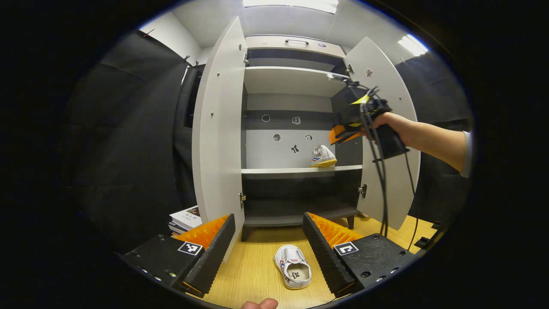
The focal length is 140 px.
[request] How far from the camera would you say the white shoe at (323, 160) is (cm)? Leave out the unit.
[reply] 41.6
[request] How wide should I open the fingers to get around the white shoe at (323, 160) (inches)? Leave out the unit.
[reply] 3.0
